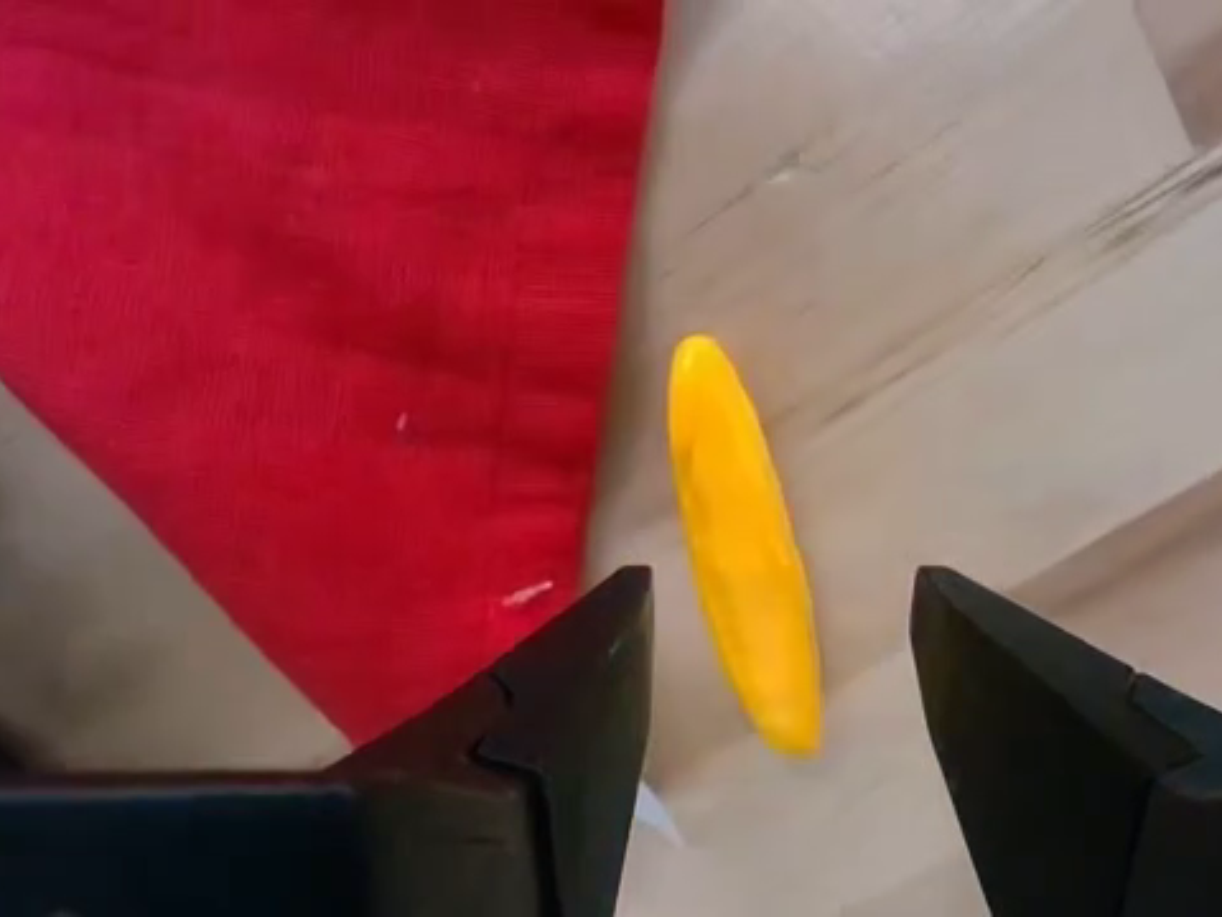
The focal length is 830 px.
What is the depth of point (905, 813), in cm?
14.5
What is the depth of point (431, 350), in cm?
10.8
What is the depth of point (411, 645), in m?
0.120
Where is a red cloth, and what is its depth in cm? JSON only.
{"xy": [268, 205], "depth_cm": 10.1}
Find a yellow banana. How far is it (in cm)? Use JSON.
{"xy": [731, 505], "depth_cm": 11.6}
